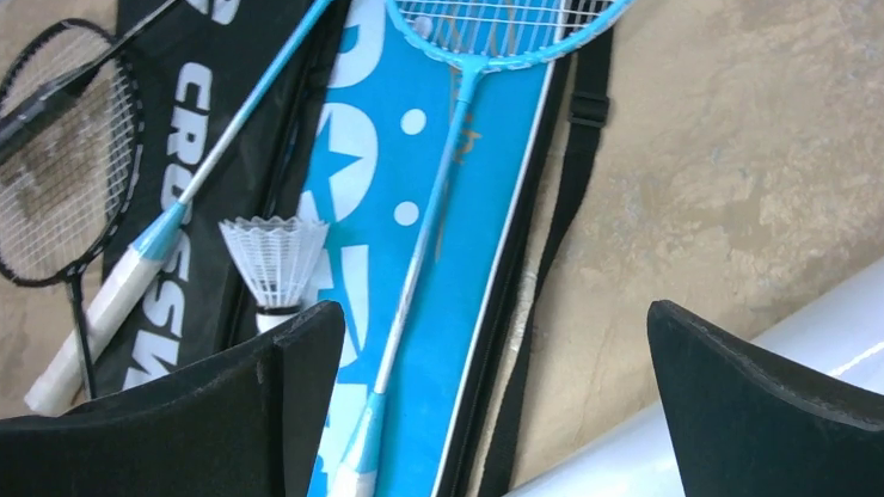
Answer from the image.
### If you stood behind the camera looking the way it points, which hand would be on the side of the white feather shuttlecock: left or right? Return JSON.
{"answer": "left"}

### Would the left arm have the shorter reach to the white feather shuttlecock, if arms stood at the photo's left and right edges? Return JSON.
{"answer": "yes"}

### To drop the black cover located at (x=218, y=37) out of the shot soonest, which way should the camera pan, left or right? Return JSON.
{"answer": "right"}

